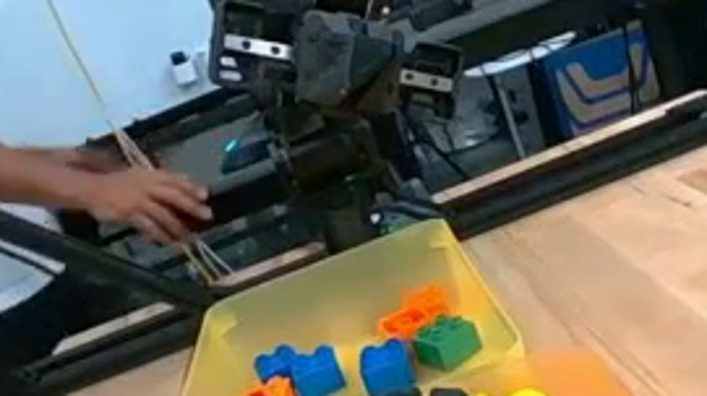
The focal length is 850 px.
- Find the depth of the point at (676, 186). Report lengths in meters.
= 0.70
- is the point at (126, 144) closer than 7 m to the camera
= Yes
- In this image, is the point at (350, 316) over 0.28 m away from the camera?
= Yes
